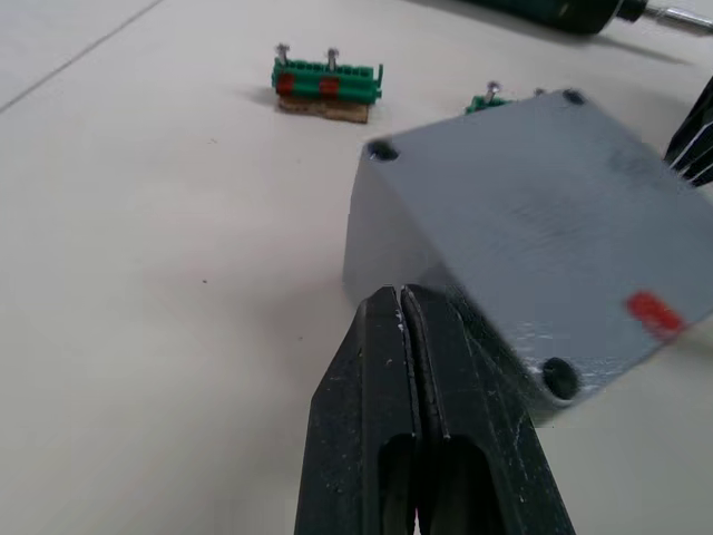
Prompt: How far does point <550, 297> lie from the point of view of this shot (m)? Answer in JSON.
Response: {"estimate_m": 0.089}

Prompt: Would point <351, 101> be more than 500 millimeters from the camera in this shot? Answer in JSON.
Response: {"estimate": false}

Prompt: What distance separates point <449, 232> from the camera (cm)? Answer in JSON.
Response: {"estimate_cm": 9.5}

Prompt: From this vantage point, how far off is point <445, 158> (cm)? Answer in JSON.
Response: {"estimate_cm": 10.8}

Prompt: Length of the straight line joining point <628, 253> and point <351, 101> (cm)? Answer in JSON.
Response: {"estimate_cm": 14.2}

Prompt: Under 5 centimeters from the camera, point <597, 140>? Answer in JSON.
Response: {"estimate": false}

